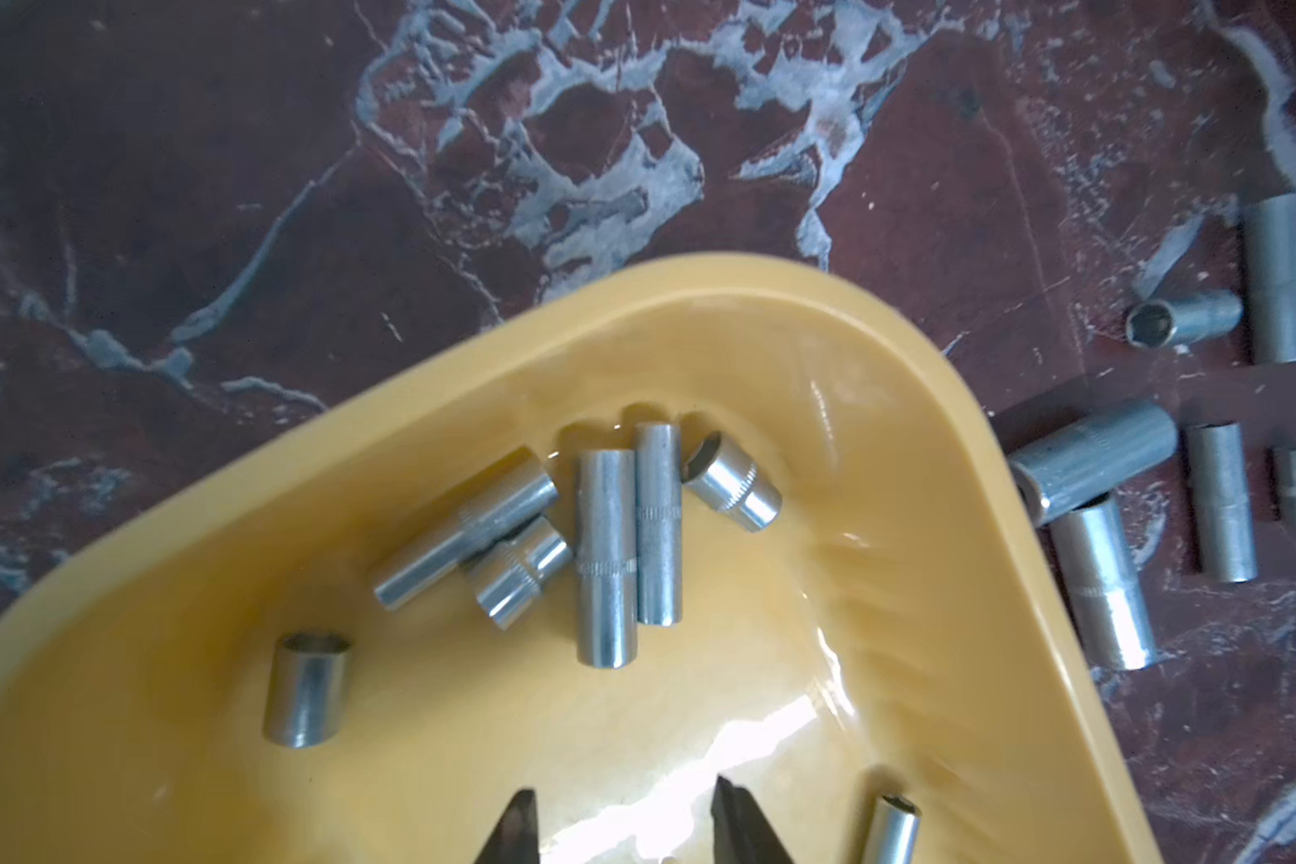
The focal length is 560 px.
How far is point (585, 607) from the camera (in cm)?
13.2
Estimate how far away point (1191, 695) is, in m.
0.185
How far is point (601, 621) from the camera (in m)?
0.131
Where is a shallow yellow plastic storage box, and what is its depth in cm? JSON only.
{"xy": [119, 848], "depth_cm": 9.2}
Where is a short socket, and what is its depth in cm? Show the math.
Position in the image: (722, 475)
Opposite edges: (696, 450), (773, 520)
Span in the image = sqrt((773 - 696)^2 + (520 - 450)^2) = 104 px
True span: about 2.5 cm
Depth = focal length * true span / span in the image = 560 * 2.5 / 104 = 13.5 cm
